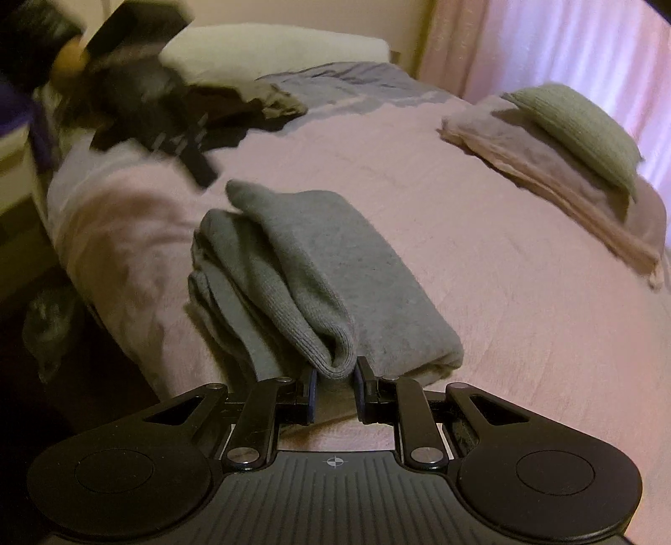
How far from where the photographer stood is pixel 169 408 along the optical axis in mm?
74

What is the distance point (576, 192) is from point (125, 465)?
84.7cm

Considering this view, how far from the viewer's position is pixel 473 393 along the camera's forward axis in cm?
8.5

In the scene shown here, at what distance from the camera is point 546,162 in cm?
58.3

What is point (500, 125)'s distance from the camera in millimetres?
630

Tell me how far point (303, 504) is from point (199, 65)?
1.00m

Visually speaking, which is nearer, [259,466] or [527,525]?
[527,525]

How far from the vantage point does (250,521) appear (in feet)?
0.13

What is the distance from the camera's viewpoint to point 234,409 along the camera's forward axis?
82mm

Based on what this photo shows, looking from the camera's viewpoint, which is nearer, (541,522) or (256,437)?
(541,522)

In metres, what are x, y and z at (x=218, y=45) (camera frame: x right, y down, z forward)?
(-0.354, -0.720, 0.658)

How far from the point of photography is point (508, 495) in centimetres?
4.2

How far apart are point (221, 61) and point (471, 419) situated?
102.4 centimetres

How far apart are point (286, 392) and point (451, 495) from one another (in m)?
0.06

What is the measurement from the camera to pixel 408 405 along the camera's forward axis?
80 millimetres

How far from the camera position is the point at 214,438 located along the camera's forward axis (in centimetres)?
7.0

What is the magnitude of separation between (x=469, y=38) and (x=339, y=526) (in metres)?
2.09

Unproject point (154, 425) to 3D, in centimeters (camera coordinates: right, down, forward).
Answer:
(-4.5, 3.3, 6.1)

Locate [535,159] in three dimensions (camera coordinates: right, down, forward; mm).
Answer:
(476, -314, 596)

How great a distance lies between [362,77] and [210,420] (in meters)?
1.26
